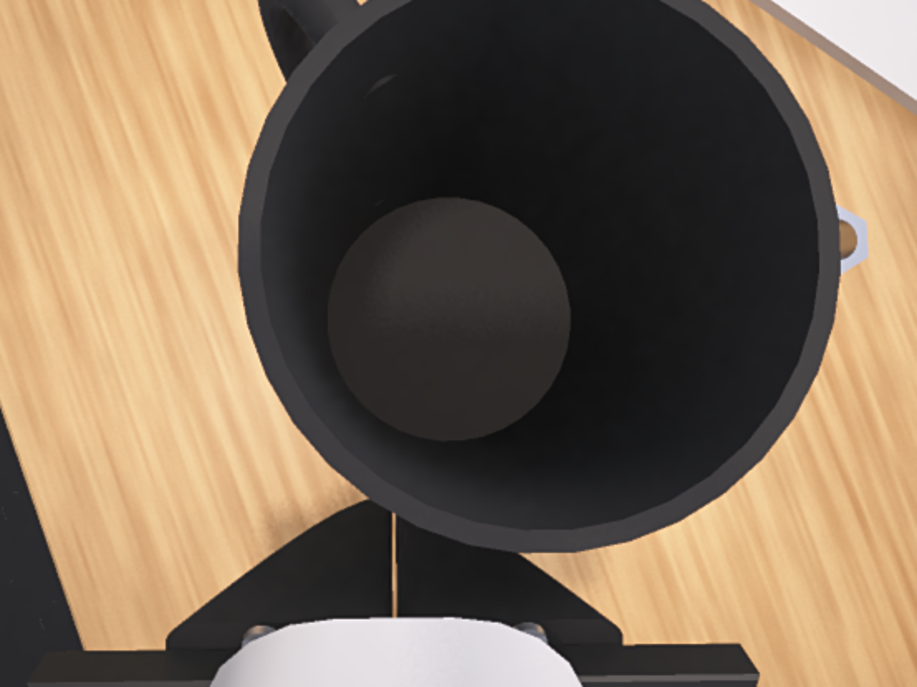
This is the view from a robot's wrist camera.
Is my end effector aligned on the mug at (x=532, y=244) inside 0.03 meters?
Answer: no
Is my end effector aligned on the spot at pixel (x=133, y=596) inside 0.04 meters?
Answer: no
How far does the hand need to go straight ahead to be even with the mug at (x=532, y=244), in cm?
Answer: 7.9 centimeters
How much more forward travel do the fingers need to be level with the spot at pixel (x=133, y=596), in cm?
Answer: 3.8 centimeters
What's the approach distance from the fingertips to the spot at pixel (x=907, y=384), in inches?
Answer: 2.7 inches
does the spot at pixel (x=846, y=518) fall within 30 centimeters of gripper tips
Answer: yes
